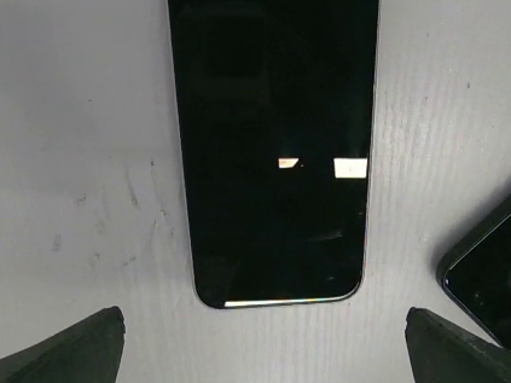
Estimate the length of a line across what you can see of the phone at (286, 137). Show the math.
Actual size ≈ 6.9 cm
Endpoints: (180, 137), (370, 137)
Size in pixels = 370 - 180 = 190 px
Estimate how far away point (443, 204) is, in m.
0.196
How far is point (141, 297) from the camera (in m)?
0.204
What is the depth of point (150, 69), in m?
0.165
